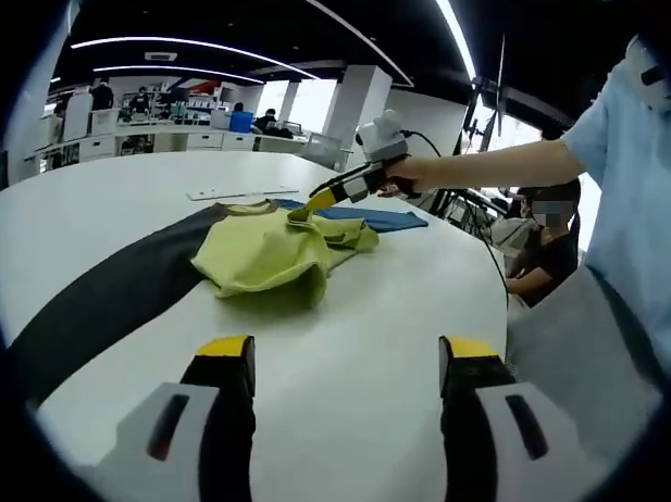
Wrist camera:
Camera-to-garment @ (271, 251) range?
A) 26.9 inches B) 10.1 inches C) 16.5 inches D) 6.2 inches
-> B
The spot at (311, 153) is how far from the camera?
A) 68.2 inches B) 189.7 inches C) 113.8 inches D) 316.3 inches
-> C
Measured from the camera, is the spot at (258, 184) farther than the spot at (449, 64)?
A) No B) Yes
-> A
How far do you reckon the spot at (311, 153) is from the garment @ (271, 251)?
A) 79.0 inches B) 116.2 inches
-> B
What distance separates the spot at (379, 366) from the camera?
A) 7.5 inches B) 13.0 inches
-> A
